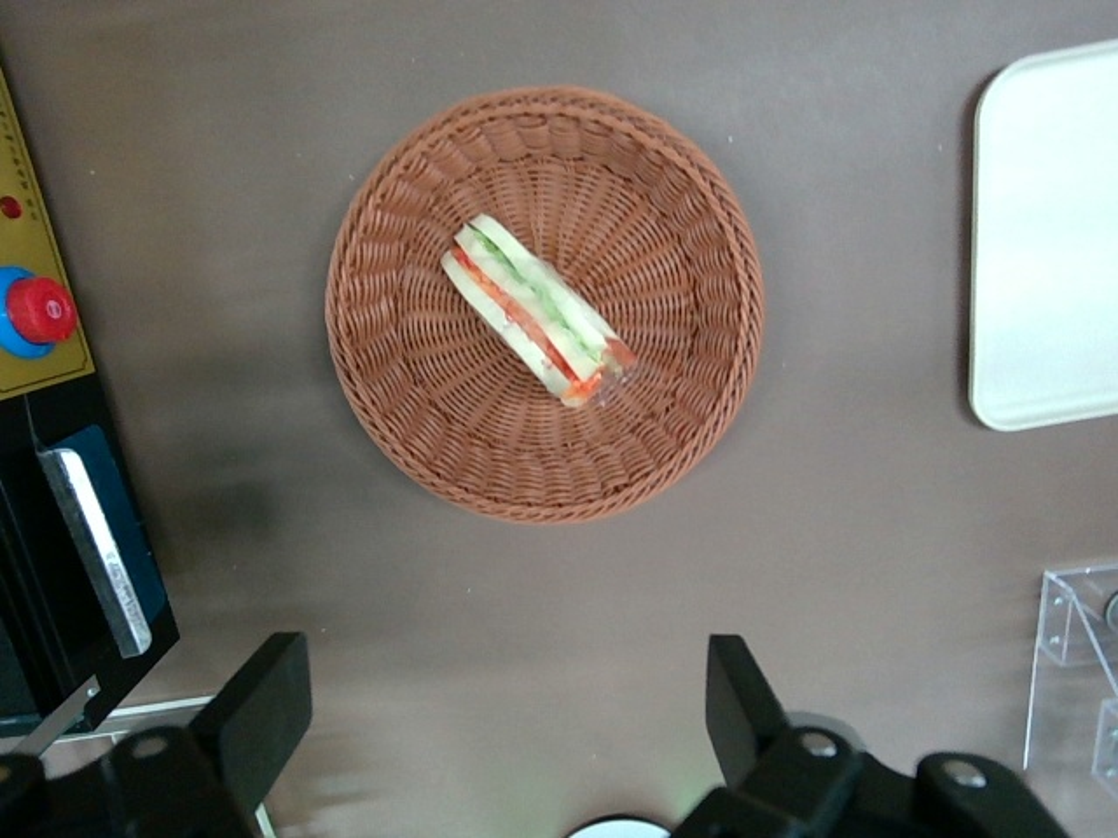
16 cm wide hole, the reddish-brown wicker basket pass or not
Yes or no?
no
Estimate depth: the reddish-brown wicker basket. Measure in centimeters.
approximately 46.6 cm
